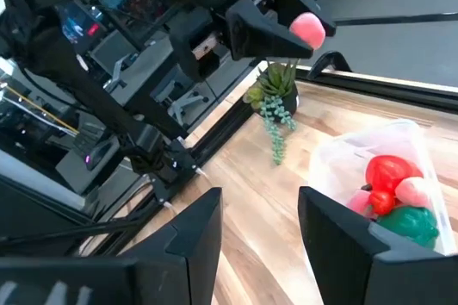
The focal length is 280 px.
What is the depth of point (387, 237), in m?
0.07
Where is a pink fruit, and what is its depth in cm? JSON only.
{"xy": [306, 28], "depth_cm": 25.0}
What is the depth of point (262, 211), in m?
0.47
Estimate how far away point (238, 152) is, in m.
0.62
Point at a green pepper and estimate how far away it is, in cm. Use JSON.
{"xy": [409, 221], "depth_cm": 27.3}
